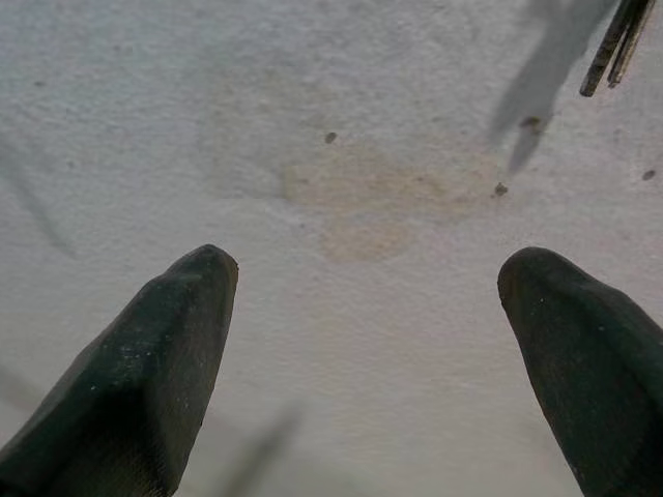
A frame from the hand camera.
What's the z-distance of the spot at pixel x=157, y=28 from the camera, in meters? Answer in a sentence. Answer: The spot at pixel x=157, y=28 is at a depth of 0.117 meters.
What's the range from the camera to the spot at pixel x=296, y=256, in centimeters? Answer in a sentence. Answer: The z-distance from the camera to the spot at pixel x=296, y=256 is 17.3 centimeters.
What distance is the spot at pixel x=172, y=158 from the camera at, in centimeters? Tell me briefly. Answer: The depth of the spot at pixel x=172, y=158 is 14.5 centimeters.
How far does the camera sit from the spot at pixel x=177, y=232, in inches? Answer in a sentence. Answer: From the viewpoint of this photo, the spot at pixel x=177, y=232 is 6.6 inches away.
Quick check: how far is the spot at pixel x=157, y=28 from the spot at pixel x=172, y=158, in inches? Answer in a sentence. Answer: The distance of the spot at pixel x=157, y=28 from the spot at pixel x=172, y=158 is about 1.7 inches.
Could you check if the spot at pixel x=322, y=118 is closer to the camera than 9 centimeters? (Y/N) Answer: N
